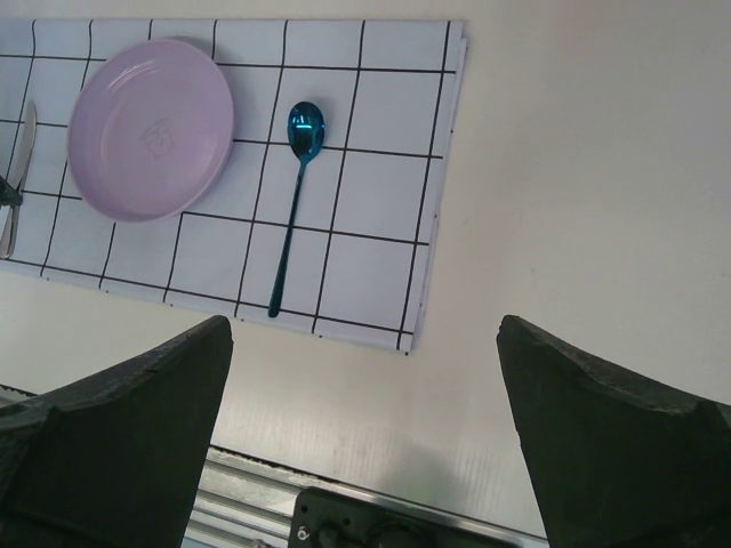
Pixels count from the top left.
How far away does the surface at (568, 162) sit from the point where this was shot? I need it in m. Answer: 0.387 m
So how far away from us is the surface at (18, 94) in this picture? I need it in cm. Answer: 53.4 cm
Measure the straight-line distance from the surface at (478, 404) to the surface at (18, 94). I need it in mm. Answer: 632 mm
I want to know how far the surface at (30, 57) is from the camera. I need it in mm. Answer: 536 mm
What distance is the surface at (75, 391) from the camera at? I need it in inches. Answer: 3.4 in
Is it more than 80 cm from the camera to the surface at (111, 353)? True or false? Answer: false
